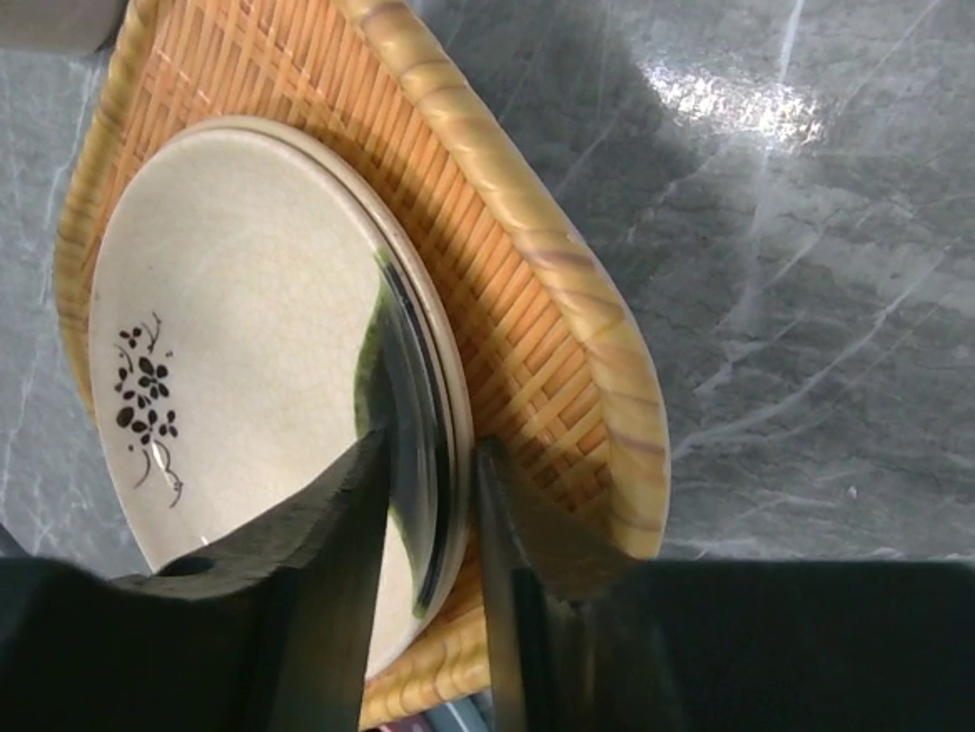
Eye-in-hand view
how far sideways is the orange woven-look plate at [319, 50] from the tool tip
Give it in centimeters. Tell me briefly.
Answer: Maybe 2.6 centimeters left.
